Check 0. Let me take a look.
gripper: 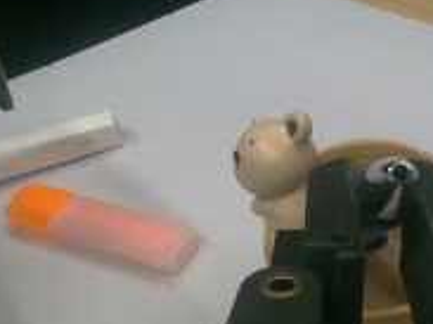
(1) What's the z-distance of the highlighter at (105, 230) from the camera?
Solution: 27.8 centimeters
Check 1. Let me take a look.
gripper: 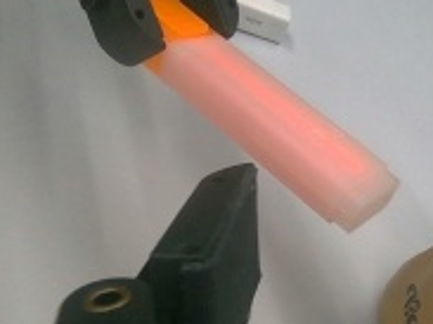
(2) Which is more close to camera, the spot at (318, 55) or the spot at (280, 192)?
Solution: the spot at (280, 192)
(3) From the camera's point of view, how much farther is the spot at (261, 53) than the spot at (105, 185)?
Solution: 9.9 centimeters
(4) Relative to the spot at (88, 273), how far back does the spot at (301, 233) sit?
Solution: 3.7 centimeters
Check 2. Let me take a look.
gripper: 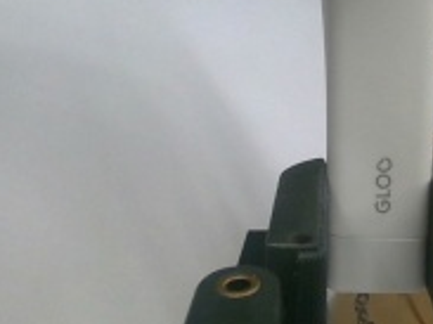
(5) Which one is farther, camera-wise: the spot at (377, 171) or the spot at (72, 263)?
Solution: the spot at (72, 263)
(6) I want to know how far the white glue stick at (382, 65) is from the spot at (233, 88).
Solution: 26.0 centimeters
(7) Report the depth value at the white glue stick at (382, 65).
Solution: 8.2 centimeters
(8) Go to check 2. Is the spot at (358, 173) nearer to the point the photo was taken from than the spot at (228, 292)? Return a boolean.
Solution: false
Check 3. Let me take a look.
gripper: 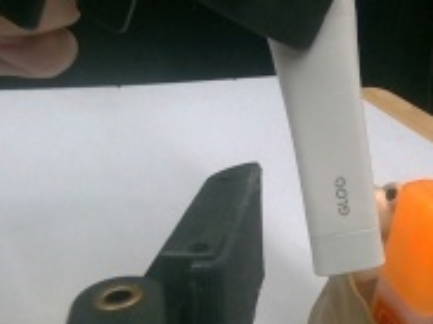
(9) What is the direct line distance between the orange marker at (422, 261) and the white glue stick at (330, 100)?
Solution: 5.9 centimeters
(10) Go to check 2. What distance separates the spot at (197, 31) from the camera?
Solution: 38.5 centimeters
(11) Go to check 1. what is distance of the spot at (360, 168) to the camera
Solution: 13.6 centimeters
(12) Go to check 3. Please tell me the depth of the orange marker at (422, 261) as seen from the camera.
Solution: 14.5 centimeters
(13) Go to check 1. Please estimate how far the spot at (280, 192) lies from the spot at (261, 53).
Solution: 11.4 centimeters
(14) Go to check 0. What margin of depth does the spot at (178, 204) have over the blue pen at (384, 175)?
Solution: 20.9 centimeters
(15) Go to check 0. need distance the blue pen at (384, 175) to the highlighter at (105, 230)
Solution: 20.6 centimeters
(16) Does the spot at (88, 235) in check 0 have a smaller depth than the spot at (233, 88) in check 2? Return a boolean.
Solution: true
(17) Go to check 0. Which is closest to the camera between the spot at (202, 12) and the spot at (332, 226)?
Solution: the spot at (332, 226)
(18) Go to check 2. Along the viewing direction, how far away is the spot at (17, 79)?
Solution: 28.5 centimeters
